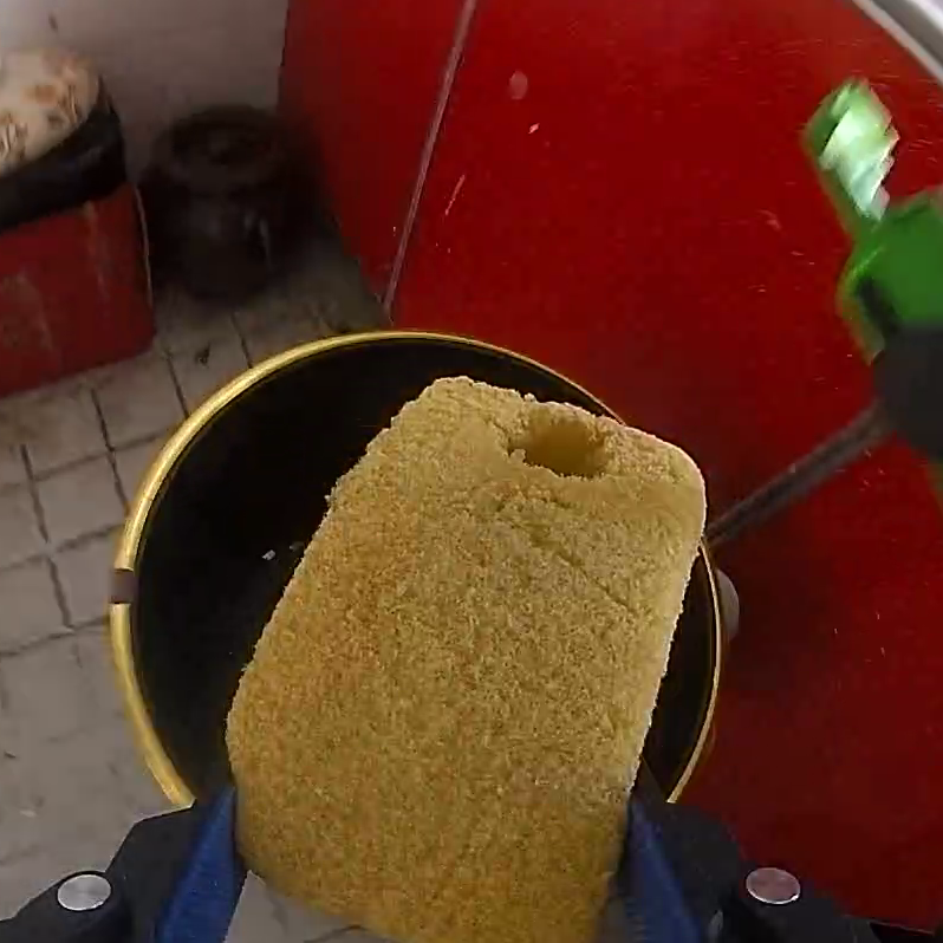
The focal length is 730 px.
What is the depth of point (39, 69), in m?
0.539
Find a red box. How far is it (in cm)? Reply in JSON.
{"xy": [46, 300], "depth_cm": 67.9}
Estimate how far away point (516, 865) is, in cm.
9.5
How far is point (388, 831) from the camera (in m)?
0.099
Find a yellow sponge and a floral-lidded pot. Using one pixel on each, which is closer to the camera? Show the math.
Yellow sponge: at (447, 695), depth ≈ 10.7 cm
Floral-lidded pot: at (6, 108), depth ≈ 51.9 cm
Depths: 10.7 < 51.9
Answer: yellow sponge
